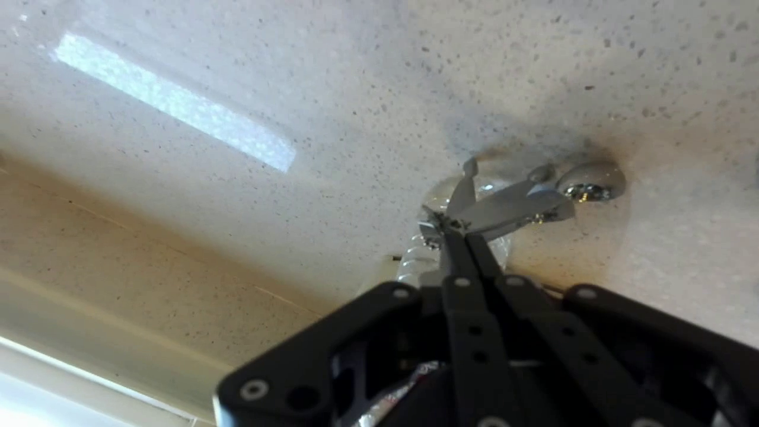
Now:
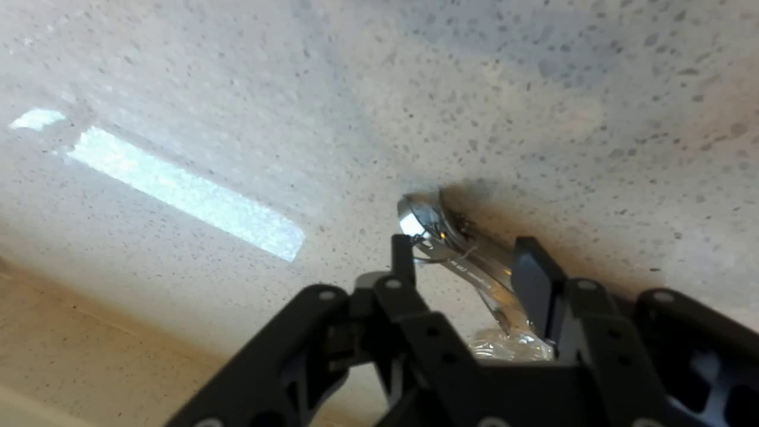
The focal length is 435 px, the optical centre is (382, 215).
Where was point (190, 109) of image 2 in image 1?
out of view
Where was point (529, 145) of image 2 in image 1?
out of view
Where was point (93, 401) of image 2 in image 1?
[92, 285]
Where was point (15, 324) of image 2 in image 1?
[14, 214]
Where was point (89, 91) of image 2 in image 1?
out of view
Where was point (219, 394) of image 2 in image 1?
on the gripper
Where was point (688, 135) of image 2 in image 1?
out of view
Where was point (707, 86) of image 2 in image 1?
out of view
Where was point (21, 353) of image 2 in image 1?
[21, 240]
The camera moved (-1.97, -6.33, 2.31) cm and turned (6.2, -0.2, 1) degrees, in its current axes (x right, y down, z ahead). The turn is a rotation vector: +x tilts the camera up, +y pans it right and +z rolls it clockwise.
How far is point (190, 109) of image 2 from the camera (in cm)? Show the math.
Same point in image 1: out of view, so can't triangulate
Estimated depth ≈ 20.9 cm
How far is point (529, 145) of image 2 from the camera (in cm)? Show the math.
Same point in image 1: out of view, so can't triangulate
Estimated depth ≈ 16.6 cm
